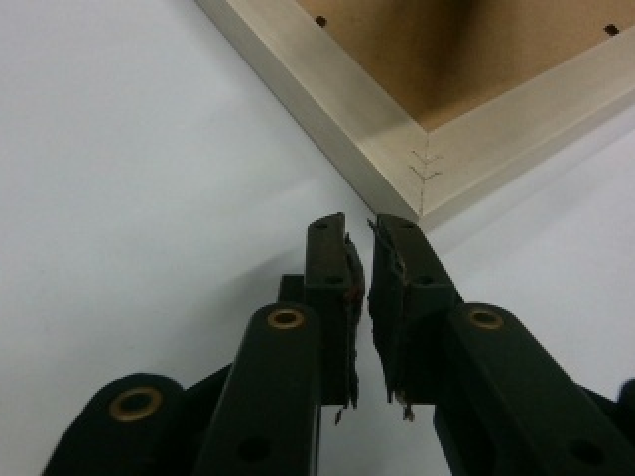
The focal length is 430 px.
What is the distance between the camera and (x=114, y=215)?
0.450ft

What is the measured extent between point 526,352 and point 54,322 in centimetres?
11.9

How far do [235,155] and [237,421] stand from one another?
0.114 metres

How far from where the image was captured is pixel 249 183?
146 millimetres

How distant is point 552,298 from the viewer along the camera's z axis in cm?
13.2

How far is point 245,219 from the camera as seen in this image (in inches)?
5.49

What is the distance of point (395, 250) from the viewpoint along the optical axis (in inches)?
3.41

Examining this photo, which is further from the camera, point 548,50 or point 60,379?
point 548,50

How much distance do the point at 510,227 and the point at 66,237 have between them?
14.3cm

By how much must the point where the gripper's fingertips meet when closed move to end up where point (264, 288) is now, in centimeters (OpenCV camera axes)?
(-2.6, 0.7, 1.5)

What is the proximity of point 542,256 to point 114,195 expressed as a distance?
0.141 m

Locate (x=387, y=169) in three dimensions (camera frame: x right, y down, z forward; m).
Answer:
(0.021, -0.021, 0.130)

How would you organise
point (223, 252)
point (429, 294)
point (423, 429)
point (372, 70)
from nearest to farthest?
point (429, 294)
point (423, 429)
point (223, 252)
point (372, 70)

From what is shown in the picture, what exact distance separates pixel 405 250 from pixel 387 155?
54mm

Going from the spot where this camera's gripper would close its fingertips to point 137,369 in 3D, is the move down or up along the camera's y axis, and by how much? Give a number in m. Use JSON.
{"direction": "down", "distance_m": 0.028}

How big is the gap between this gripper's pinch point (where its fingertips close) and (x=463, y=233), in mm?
48

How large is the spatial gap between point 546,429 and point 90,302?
4.64 inches

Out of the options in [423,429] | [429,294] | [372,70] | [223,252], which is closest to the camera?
[429,294]

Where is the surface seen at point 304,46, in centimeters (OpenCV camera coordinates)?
(-0.5, -6.9, 15.4)

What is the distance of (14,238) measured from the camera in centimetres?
13.1

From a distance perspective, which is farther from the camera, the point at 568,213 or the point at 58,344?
the point at 568,213

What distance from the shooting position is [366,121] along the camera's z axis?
13.9 cm

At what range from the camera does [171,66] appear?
0.558 feet

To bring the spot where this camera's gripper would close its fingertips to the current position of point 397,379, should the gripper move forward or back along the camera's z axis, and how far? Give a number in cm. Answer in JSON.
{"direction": "back", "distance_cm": 3.5}

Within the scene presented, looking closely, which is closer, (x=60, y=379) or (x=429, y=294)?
(x=429, y=294)

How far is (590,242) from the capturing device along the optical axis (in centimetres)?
14.2

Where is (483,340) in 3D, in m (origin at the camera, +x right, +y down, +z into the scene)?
(0.026, 0.016, 0.066)
